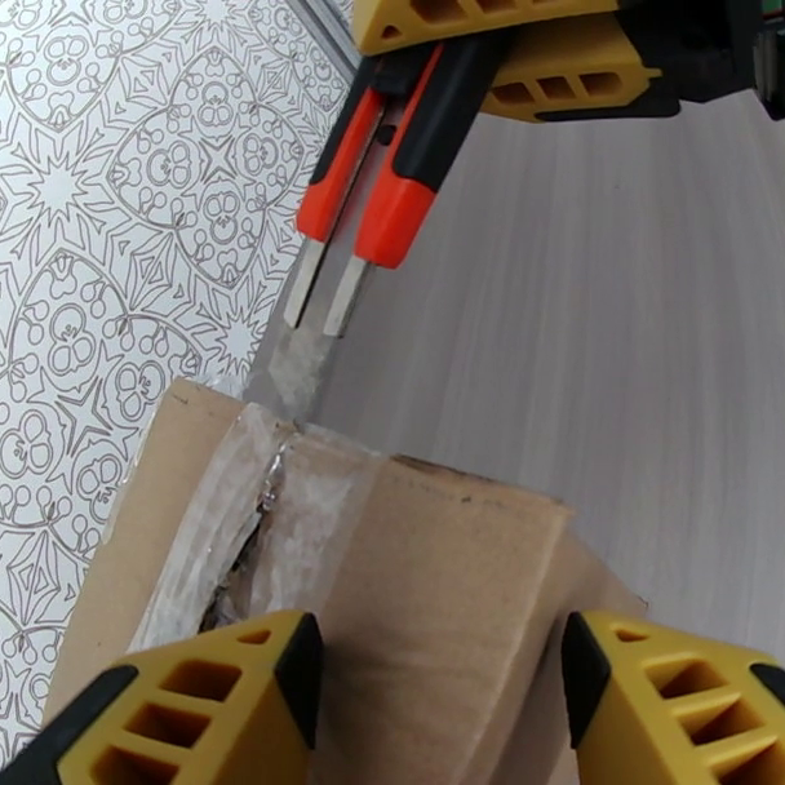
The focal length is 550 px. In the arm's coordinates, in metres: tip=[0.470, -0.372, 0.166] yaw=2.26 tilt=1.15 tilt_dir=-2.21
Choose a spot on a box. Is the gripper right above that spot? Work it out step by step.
Box: pixel (439, 576)
Spot straight below the gripper: (449, 642)
Offset right in the image ≈ 0.003 m
Offset up in the image ≈ 0.010 m
Image right, in the arm's axes = (cos(yaw), sin(yaw)) = (cos(2.26), sin(2.26)) = (-0.636, 0.772)
Image up, in the arm's axes = (-sin(yaw), cos(yaw)) = (-0.772, -0.636)
Move = offset right × image right + offset up × image up = 0.003 × (-0.636, 0.772) + 0.010 × (-0.772, -0.636) = (-0.010, -0.004) m
New position = tip + move = (0.470, -0.372) + (-0.010, -0.004) = (0.460, -0.376) m
Length of the move = √((-0.010)² + (-0.004)²) = 0.011 m
Lined up (within 0.02 m)? 0.011 < 0.02, so yes
